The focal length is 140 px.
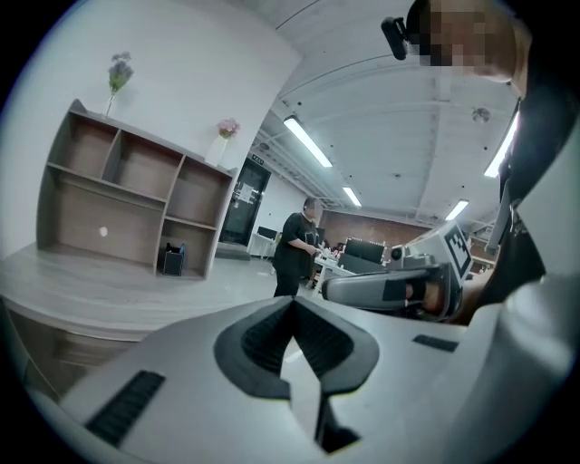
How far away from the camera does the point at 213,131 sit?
404 millimetres

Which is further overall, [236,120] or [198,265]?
[198,265]

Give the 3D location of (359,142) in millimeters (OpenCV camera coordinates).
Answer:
(810, -1077, 1349)

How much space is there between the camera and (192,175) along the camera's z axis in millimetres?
393

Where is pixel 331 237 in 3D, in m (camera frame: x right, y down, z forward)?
(1.149, 0.127, 3.806)

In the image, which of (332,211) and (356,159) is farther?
(332,211)

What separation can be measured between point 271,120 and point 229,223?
1835mm

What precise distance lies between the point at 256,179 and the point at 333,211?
2385 mm

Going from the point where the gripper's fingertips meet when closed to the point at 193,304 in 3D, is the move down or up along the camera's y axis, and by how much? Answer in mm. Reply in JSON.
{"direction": "down", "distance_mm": 124}

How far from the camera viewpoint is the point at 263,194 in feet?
9.04

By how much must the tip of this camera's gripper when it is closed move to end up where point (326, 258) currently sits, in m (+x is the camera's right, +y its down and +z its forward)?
(0.436, 0.260, 1.540)

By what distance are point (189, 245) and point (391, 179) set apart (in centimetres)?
253.8

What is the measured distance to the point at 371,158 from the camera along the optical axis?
1533 mm

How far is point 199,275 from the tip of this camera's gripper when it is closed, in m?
0.48

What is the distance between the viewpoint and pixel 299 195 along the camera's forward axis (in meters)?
3.44

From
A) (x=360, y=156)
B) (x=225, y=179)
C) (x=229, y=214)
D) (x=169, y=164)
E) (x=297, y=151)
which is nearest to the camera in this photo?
(x=169, y=164)

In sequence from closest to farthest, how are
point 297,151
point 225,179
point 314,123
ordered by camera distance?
point 225,179 → point 314,123 → point 297,151

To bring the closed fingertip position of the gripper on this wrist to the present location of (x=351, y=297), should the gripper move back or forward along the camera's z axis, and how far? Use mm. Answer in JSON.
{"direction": "back", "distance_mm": 39}

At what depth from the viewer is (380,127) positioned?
1012 mm

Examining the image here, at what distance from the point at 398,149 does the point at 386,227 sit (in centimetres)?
226.6

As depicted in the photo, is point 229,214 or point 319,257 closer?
point 319,257

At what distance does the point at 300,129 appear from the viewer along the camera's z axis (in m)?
1.07

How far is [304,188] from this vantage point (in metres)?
3.14

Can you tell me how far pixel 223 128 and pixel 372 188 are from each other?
2.66 metres

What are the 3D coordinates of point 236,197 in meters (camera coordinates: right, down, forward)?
(-1.015, -0.687, 2.438)

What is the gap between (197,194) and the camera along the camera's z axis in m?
0.42

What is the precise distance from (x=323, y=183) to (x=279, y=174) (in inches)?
37.51
